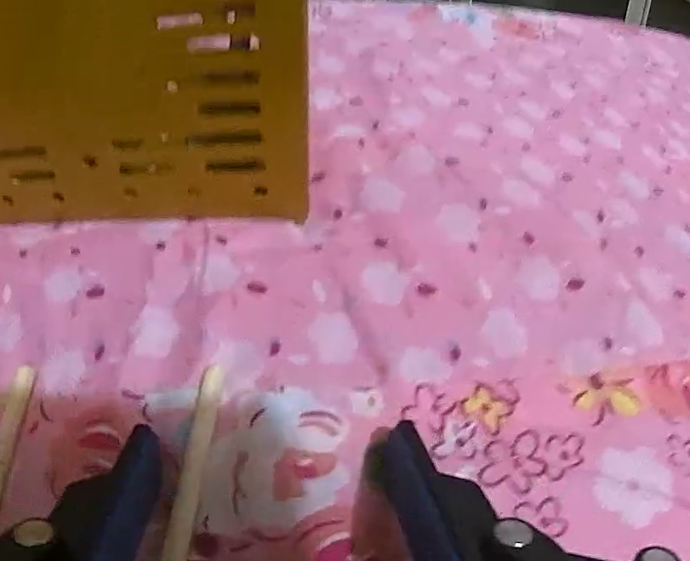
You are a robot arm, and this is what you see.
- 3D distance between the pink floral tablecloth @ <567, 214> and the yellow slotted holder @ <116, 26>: 166 millimetres
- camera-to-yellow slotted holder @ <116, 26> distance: 122 millimetres
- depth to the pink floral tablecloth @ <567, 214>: 187 millimetres
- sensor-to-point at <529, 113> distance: 235 millimetres
